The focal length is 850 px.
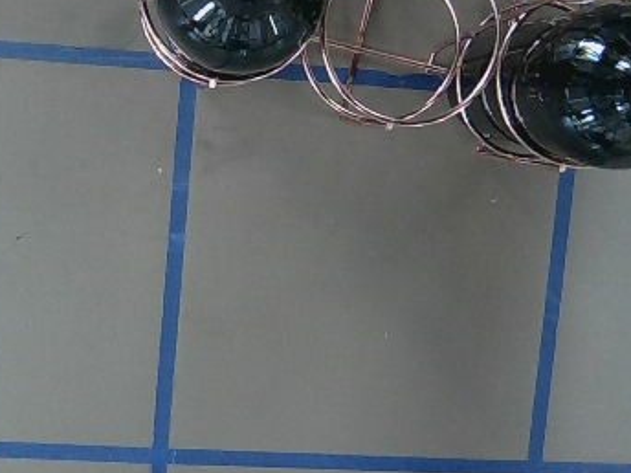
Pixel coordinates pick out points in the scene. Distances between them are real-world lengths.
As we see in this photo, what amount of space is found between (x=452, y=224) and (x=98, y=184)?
0.217 meters

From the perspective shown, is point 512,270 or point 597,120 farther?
point 512,270

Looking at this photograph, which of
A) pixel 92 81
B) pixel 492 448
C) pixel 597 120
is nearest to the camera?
pixel 597 120

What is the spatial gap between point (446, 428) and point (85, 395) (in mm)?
227

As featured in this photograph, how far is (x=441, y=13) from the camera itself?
1.679ft

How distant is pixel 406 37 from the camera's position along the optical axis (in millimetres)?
510

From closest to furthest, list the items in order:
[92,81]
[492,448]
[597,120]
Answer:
[597,120]
[92,81]
[492,448]

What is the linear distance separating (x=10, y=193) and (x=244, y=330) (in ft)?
0.535

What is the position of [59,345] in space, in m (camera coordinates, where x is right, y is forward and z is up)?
(-0.154, 0.504, -0.066)

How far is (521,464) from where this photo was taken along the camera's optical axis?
566 mm

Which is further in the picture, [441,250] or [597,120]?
[441,250]

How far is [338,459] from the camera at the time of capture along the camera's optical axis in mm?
545

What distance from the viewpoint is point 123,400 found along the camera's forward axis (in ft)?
1.694

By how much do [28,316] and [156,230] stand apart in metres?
0.092

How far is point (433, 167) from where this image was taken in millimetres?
525

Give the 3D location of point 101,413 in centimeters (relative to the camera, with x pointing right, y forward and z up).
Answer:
(-13.0, 51.5, -10.8)

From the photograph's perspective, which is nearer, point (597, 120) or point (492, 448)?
point (597, 120)

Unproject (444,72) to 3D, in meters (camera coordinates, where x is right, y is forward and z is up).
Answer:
(0.078, 0.513, 0.099)

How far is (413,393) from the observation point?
546 millimetres

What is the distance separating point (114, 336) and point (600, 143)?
29.8cm

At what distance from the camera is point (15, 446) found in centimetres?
51.0

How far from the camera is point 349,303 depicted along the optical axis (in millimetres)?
530

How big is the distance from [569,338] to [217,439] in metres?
0.231
